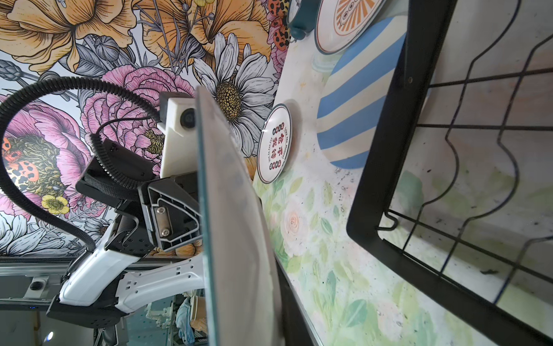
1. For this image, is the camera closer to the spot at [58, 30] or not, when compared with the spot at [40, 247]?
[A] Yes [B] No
[A] Yes
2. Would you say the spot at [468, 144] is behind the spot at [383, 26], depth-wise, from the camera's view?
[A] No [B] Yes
[A] No
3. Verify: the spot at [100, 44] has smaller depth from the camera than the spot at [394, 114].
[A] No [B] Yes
[A] No
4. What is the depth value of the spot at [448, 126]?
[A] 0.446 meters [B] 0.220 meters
[B] 0.220 meters
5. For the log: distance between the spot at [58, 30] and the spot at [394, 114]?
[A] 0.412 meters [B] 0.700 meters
[B] 0.700 meters
